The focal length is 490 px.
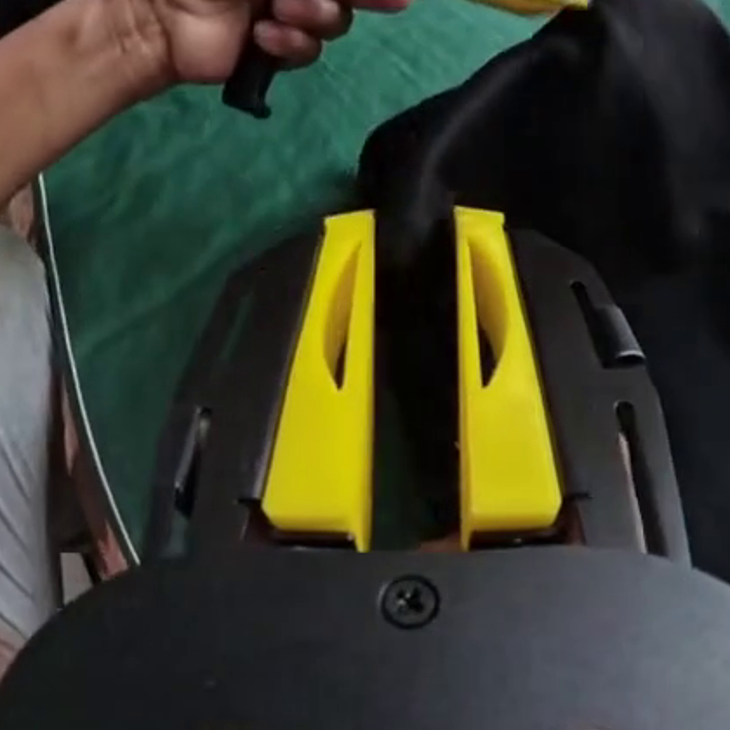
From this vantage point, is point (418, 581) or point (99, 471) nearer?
point (418, 581)

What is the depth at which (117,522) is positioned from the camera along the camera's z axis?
0.41 m

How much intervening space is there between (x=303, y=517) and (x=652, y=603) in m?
0.05

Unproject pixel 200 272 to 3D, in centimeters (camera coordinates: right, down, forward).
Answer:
(-15.6, -8.1, 44.7)

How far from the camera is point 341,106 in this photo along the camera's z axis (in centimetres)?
47.8

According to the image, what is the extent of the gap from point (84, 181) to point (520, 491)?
2.001 feet

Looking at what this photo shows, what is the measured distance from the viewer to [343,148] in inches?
18.21

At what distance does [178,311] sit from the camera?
1.443ft

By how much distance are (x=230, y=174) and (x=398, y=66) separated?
228 mm

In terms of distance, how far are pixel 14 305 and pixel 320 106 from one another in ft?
1.23

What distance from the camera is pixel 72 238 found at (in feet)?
1.60

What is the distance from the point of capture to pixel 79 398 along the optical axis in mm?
443

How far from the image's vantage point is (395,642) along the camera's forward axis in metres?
0.05

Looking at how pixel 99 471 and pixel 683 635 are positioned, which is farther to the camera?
pixel 99 471

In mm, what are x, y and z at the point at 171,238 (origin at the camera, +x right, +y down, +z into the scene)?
(-197, -117, 464)

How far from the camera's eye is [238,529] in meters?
0.07

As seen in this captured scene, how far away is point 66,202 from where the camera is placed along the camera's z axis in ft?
1.66

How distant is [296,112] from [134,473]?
0.40 meters

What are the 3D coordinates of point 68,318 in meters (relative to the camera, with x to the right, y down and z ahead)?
(-0.307, -0.031, 0.464)

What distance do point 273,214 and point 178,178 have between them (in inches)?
5.16

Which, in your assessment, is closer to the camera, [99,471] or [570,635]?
[570,635]
